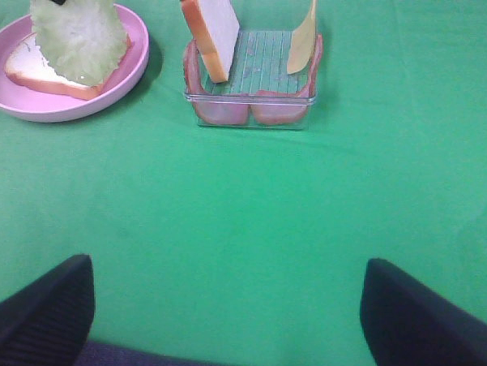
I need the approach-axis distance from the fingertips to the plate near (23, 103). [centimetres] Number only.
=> 37.9
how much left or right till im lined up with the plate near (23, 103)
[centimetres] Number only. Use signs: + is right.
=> -23.2
